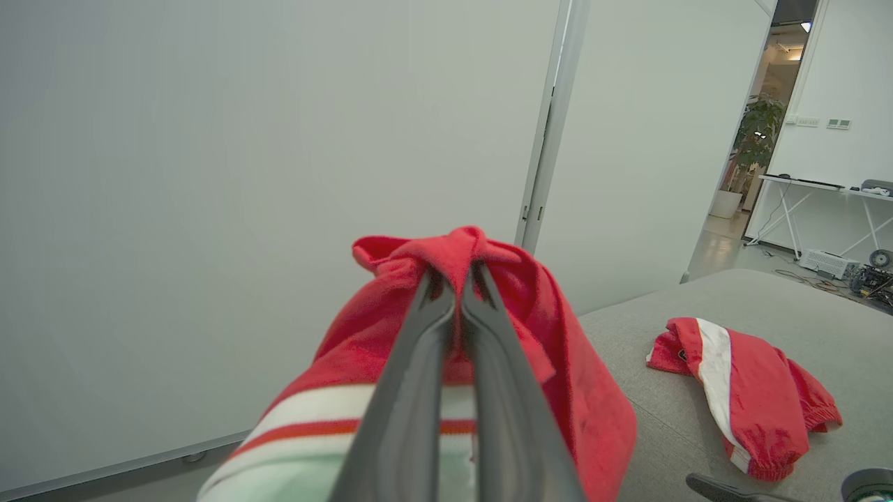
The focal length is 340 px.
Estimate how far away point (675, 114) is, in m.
1.001
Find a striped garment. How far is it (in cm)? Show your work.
Position in the image: (753, 384)
Opposite edges: (675, 318), (805, 453)
Size in pixels = √((805 − 675)² + (453 − 318)²) = 187 px
True size ≈ 21.6 cm
Distance = focal length × true size / size in pixels = 340 × 21.6 / 187 = 39.3 cm
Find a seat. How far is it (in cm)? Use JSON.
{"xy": [733, 292], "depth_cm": 82.2}
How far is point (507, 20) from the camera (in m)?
0.611
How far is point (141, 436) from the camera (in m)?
0.500
